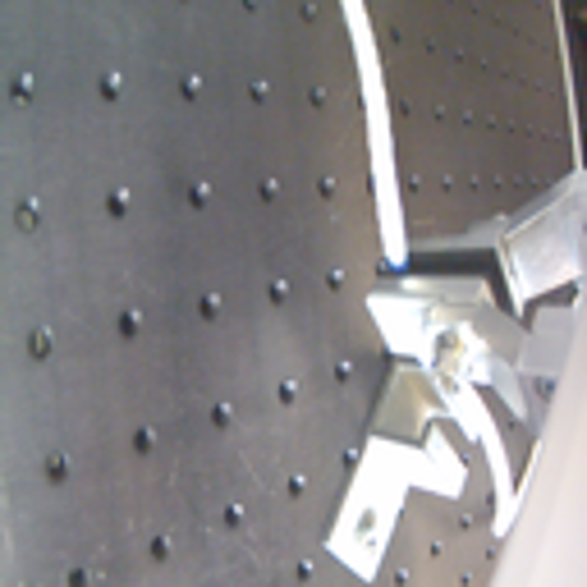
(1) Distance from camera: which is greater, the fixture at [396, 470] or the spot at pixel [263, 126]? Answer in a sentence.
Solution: The fixture at [396, 470] is further away.
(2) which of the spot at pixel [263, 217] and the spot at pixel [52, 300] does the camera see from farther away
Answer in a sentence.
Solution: The spot at pixel [263, 217], it's more distant.
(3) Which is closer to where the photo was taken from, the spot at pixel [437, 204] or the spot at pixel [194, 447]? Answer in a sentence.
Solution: The spot at pixel [194, 447] is the nearer one.
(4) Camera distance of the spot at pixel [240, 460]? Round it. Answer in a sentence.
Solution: I'd estimate 6 inches.
